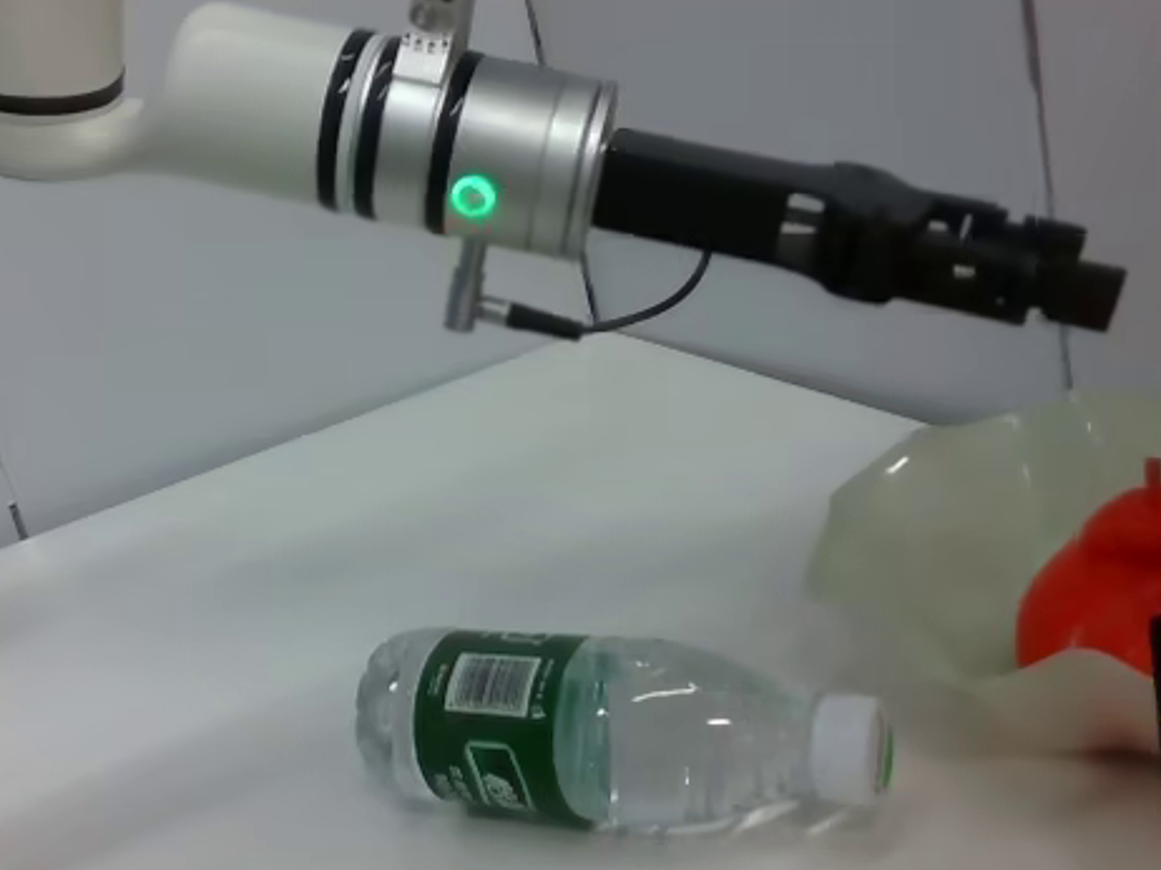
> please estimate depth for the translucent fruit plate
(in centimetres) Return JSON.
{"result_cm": 58.1}
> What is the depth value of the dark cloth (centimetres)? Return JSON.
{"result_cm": null}
